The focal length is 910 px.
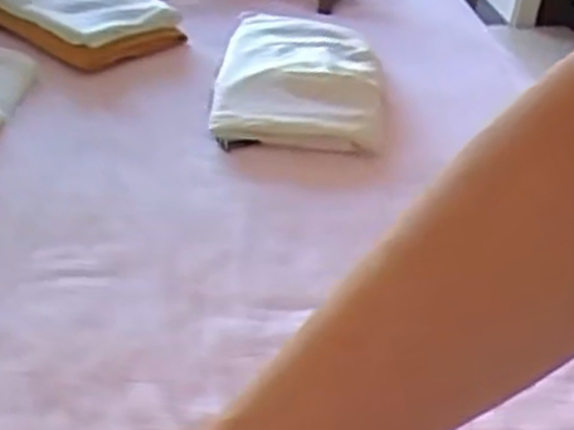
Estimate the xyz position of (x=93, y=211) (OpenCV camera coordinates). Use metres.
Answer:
(-0.167, -0.003, 0.777)

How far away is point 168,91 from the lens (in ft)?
3.369

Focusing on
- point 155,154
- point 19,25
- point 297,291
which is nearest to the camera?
point 297,291

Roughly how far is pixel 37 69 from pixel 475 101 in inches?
18.69

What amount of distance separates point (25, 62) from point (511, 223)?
0.771 m

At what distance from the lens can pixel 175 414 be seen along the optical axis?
0.600m

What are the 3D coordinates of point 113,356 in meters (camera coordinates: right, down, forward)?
(-0.123, 0.101, 0.641)

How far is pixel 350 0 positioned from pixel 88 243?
649 millimetres

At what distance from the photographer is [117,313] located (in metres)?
0.681

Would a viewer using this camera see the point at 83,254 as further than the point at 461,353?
Yes

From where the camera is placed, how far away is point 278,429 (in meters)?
0.296

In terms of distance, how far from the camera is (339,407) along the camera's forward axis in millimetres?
298

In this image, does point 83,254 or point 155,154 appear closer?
point 83,254

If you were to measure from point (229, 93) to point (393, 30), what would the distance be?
328 millimetres

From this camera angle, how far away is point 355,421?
0.300m

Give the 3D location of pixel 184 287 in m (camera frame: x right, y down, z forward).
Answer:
(-0.080, 0.057, 0.709)

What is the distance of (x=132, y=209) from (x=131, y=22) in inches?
13.14

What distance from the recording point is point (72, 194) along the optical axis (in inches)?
31.48

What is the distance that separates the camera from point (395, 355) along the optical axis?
0.977ft

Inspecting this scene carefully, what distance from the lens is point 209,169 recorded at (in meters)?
0.859

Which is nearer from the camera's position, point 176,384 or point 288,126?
point 176,384

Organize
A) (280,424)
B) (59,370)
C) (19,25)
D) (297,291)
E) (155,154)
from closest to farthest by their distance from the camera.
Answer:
(280,424), (59,370), (297,291), (155,154), (19,25)

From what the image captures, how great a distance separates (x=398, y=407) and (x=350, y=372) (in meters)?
0.021
